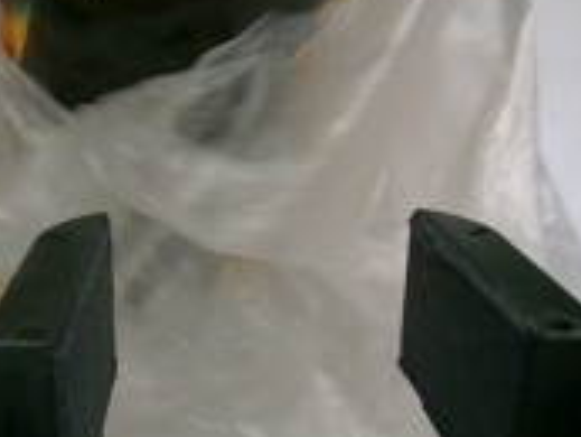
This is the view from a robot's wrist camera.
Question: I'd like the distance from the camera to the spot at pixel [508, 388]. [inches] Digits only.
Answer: 3.0

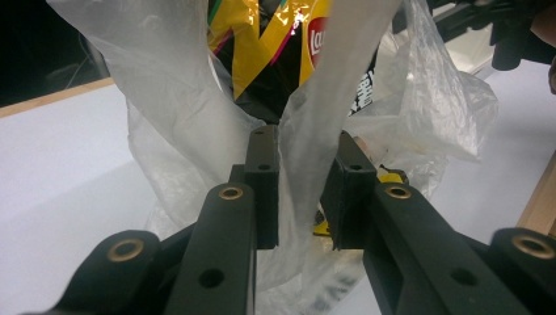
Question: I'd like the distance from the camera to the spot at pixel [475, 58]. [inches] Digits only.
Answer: 20.0

